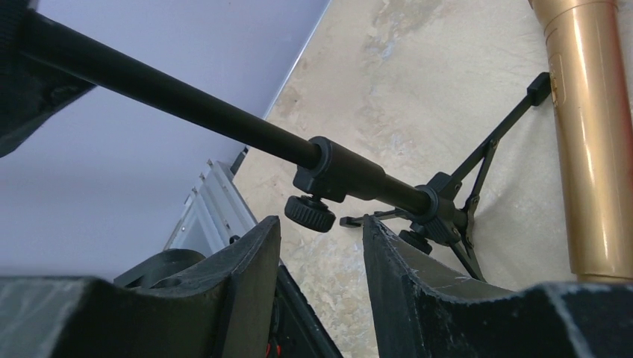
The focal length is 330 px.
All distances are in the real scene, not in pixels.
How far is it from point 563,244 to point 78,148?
0.550 m

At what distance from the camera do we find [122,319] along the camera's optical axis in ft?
0.133

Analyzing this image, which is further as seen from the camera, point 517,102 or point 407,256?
point 517,102

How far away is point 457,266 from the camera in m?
0.233

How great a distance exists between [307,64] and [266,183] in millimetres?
172

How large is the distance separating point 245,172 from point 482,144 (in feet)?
1.153

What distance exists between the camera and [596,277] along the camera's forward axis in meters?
0.159

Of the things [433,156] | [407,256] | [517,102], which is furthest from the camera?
[433,156]

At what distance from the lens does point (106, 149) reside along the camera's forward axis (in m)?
0.462

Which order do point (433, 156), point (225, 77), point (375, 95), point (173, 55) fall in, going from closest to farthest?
point (433, 156) → point (375, 95) → point (173, 55) → point (225, 77)

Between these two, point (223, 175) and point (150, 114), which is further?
point (223, 175)

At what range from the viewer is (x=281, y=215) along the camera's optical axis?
0.392m

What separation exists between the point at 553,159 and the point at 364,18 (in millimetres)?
270

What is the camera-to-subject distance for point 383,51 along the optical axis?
13.57 inches

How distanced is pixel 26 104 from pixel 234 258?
7.3cm

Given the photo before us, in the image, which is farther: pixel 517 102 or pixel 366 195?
pixel 517 102

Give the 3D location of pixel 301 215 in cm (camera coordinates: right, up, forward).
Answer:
(-0.8, -1.3, 13.2)

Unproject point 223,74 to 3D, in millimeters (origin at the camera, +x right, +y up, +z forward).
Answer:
(-150, 164, 489)

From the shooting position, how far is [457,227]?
20.1 cm

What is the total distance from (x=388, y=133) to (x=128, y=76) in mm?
253

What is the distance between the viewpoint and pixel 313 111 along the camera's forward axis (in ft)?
1.323

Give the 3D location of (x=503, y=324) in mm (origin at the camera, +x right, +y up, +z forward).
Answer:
(21, -17, 38)

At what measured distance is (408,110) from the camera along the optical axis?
0.301m
